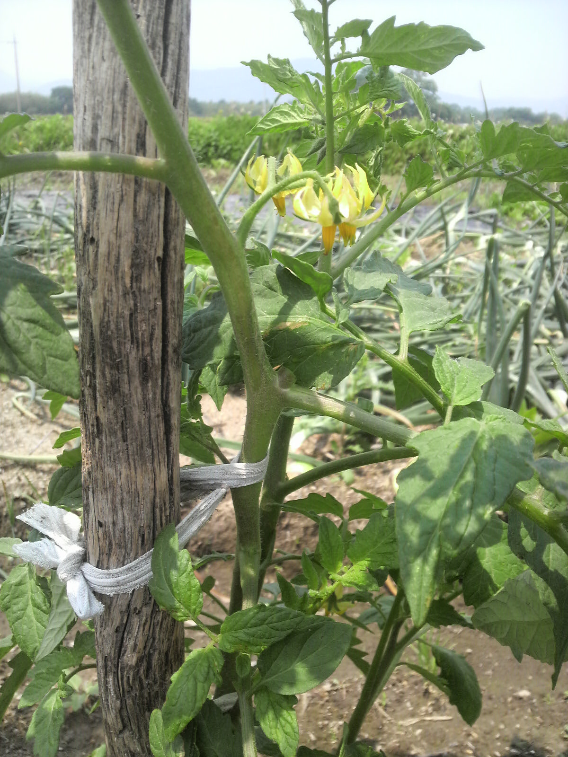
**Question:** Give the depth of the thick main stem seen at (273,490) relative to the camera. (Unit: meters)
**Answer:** 0.565m

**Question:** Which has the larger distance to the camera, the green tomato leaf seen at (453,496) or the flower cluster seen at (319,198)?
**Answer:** the flower cluster

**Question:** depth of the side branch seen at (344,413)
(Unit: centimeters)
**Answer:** 46.5cm

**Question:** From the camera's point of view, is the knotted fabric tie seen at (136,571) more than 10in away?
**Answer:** yes

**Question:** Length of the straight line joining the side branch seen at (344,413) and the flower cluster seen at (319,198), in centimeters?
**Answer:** 10.5cm

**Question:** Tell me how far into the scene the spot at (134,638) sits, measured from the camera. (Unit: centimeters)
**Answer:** 51.6cm

